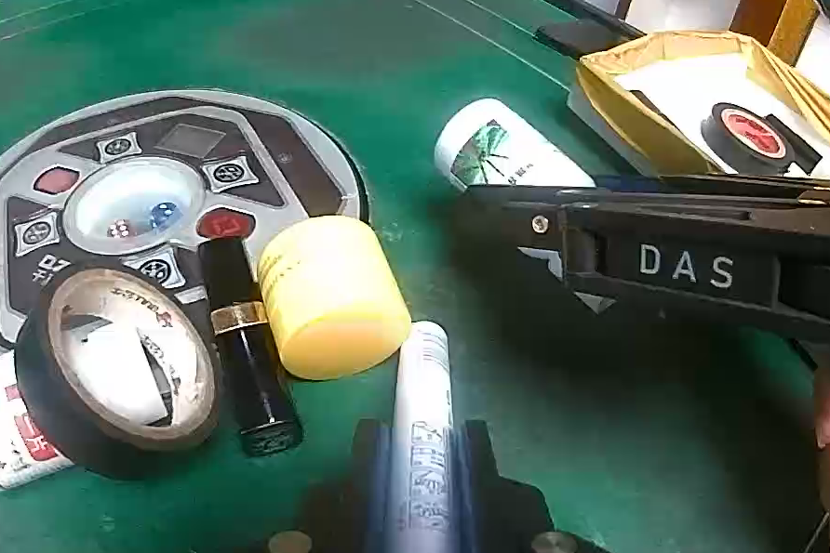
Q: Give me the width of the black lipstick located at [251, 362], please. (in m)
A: Roughly 0.016 m.
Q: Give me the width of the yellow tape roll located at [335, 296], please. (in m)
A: Roughly 0.037 m.
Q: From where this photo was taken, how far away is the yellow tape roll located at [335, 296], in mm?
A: Roughly 150 mm.
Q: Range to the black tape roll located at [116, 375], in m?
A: Roughly 0.125 m.
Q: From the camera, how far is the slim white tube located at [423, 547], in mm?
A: Roughly 95 mm.
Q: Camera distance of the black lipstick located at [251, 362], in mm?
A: Roughly 153 mm.
